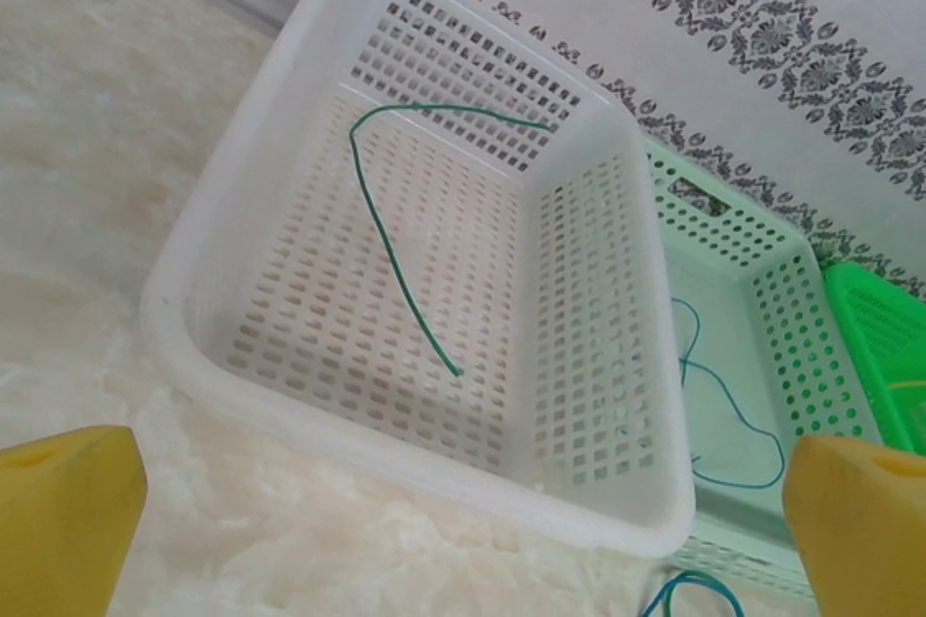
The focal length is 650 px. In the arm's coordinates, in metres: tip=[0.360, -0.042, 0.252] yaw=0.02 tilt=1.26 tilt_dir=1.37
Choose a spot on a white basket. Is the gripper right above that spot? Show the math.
White basket: at (278, 320)
Spot straight below the gripper: below the picture
Offset right in the picture ≈ 0.029 m
Offset up in the picture ≈ 0.164 m
Picture right, in the arm's axes = (cos(yaw), sin(yaw)) = (cos(0.02), sin(0.02)) = (1.000, 0.020)
Picture up, in the arm's axes = (-sin(yaw), cos(yaw)) = (-0.020, 1.000)
Move = offset right * picture right + offset up * picture up = 0.029 * (1.000, 0.020) + 0.164 * (-0.020, 1.000) = (0.026, 0.165) m
New position = tip + move = (0.360, -0.042) + (0.026, 0.165) = (0.386, 0.123) m
Length of the move = sqrt(0.026^2 + 0.165^2) = 0.167 m
Lined up (within 0.02 m)? 0.167 >= 0.02, so no
